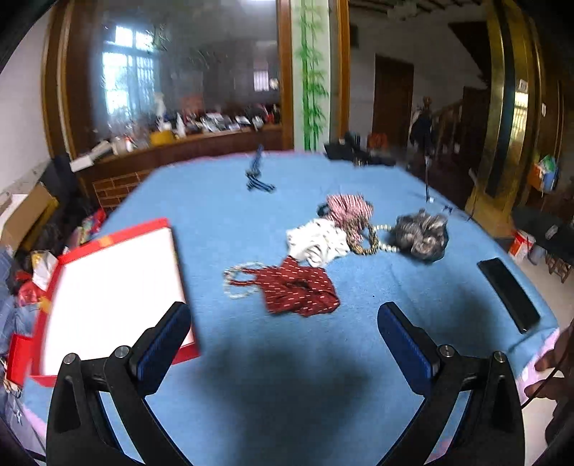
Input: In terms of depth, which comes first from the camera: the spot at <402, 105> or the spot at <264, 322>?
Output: The spot at <264, 322>.
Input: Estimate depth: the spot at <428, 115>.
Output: 2.04 m.
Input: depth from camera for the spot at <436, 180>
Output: 2.31 m.
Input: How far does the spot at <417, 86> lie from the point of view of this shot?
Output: 3.28 m.
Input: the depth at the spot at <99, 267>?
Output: 0.28 m.
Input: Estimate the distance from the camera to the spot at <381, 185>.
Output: 0.54 m.
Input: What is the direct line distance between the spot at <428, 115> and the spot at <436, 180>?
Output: 0.87 m.
